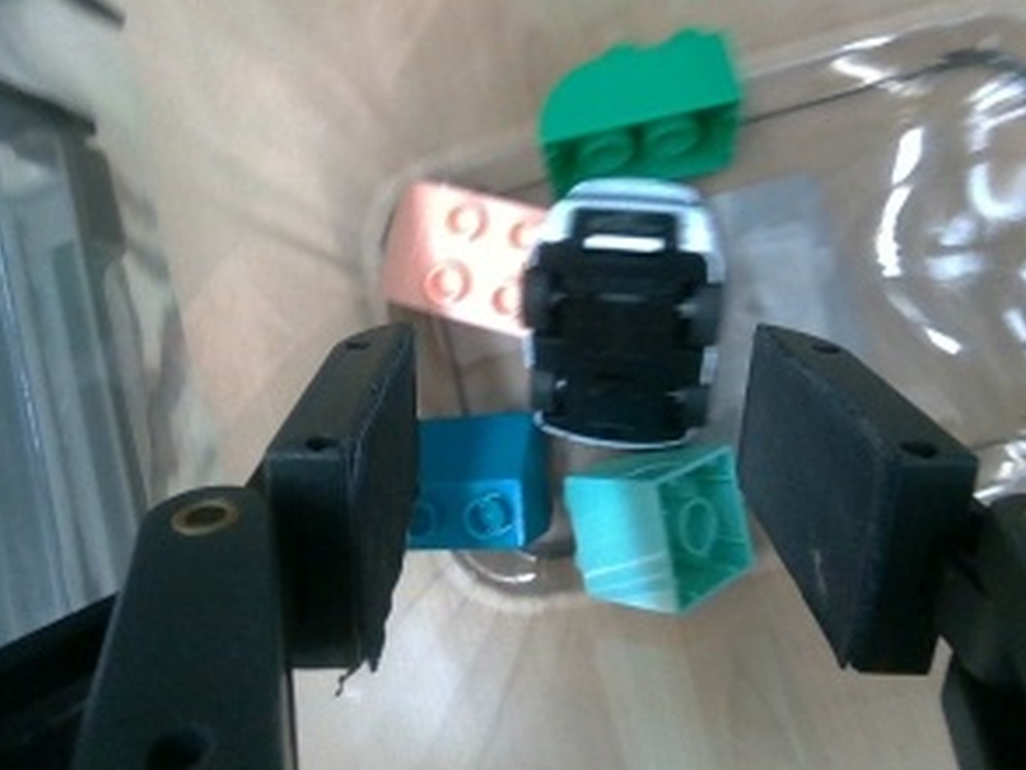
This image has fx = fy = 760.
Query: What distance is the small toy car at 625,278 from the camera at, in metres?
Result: Somewhere near 0.159 m.
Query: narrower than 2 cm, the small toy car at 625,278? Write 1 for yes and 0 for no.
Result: 0
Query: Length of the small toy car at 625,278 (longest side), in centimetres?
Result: around 6.1 cm
